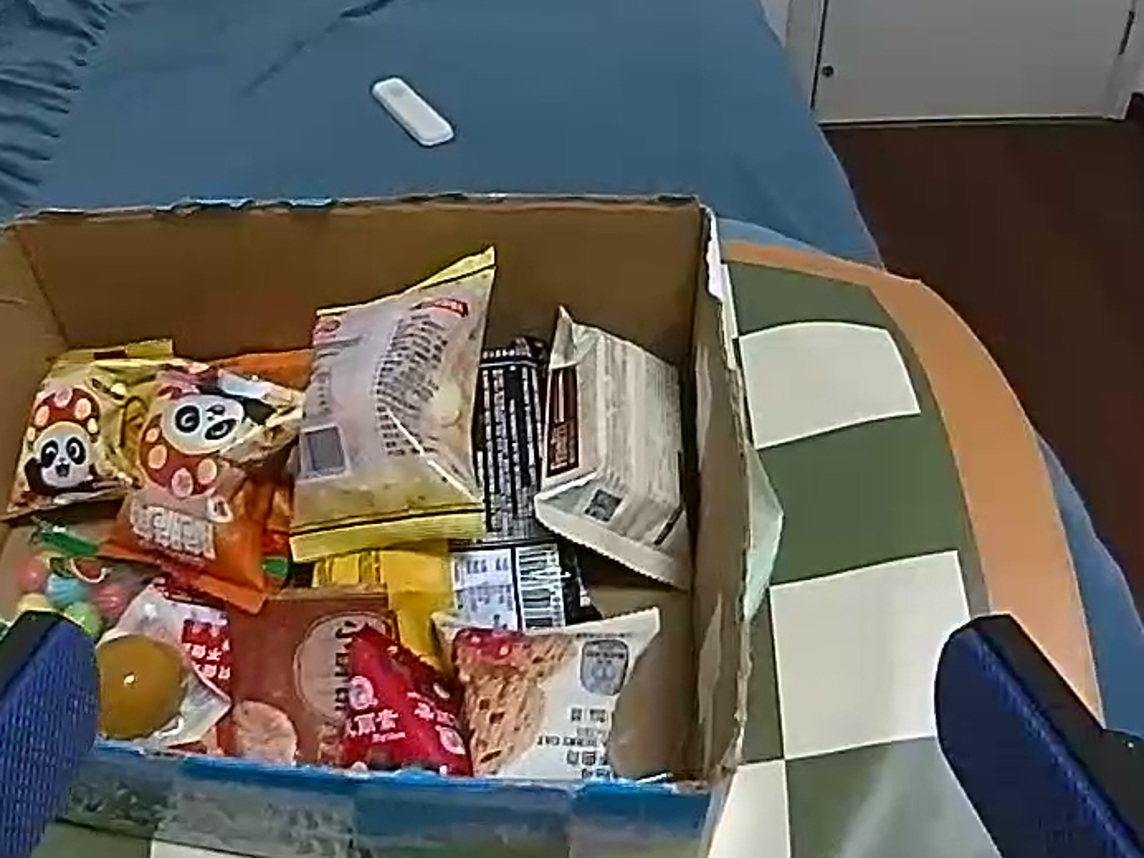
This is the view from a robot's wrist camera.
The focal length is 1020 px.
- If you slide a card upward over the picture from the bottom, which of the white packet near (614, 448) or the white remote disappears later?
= the white remote
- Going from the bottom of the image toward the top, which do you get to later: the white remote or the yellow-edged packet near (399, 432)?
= the white remote
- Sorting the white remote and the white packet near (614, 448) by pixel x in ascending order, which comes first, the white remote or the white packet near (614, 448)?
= the white remote
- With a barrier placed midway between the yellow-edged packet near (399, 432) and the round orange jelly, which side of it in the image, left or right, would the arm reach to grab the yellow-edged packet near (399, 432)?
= right
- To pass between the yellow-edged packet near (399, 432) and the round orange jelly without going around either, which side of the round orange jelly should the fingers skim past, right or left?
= right
